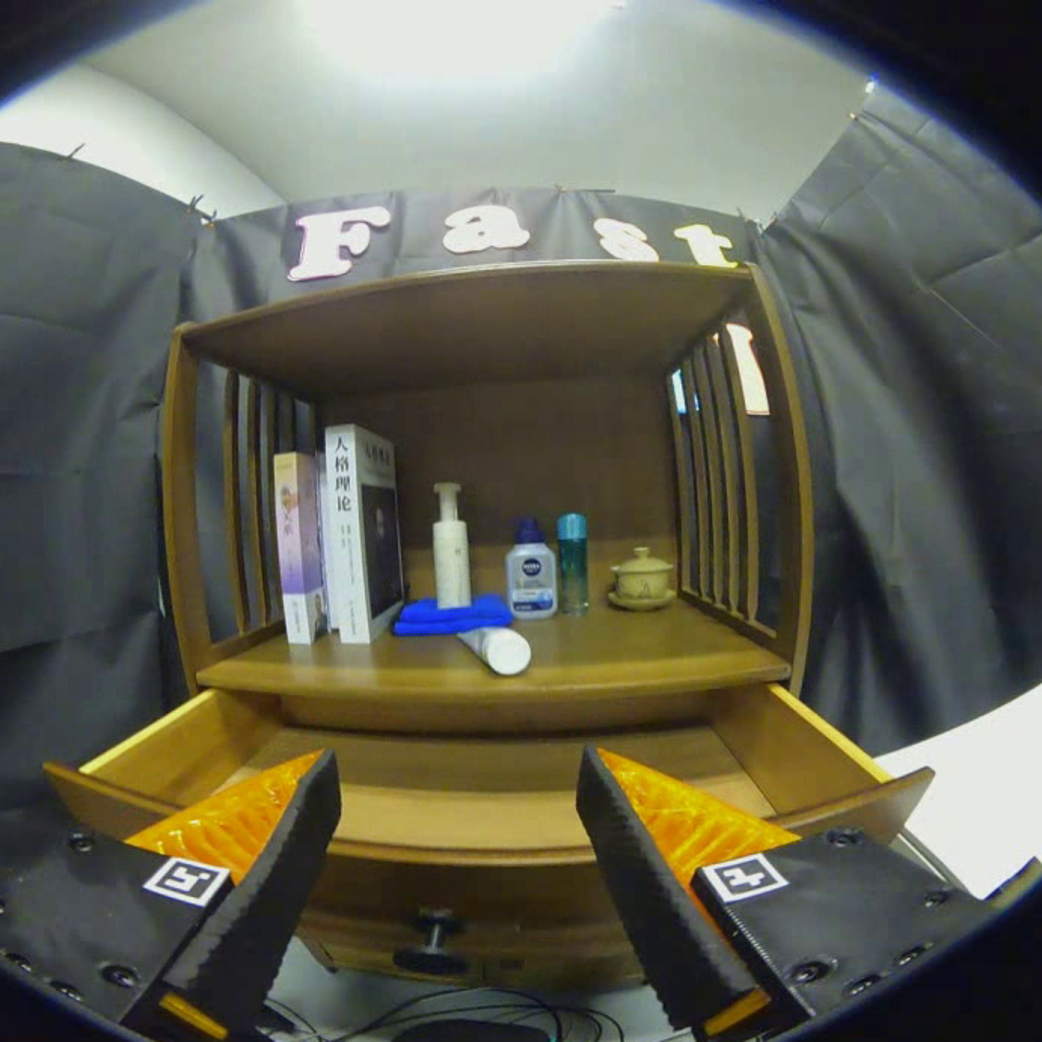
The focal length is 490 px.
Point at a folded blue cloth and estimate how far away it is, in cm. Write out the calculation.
Pixel: (454, 614)
Opposite edges: (396, 618), (511, 612)
Size in pixels = √((511 - 396)² + (618 - 612)²) = 115 px
Actual size ≈ 13.7 cm
Depth = focal length · actual size / size in pixels = 490 · 13.7 / 115 = 58.4 cm
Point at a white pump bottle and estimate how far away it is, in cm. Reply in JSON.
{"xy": [451, 546], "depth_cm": 62.9}
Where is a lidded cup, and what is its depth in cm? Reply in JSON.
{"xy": [643, 581], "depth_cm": 59.7}
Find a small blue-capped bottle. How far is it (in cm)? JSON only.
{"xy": [531, 573], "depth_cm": 60.4}
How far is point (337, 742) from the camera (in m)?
0.525
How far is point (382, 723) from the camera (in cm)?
53.8
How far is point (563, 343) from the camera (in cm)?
53.8
